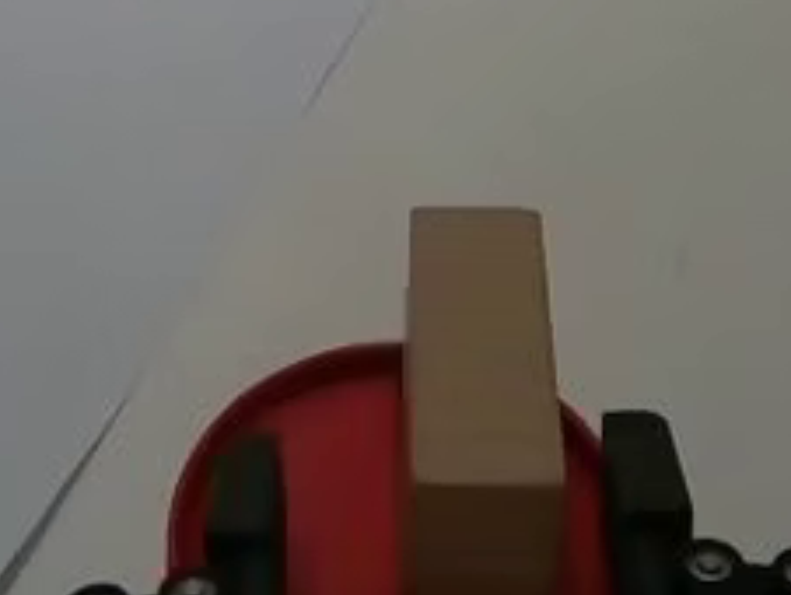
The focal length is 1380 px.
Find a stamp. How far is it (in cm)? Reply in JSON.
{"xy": [481, 407], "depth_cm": 17.1}
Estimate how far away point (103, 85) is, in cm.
27.4
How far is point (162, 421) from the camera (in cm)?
21.6
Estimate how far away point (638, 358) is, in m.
0.231
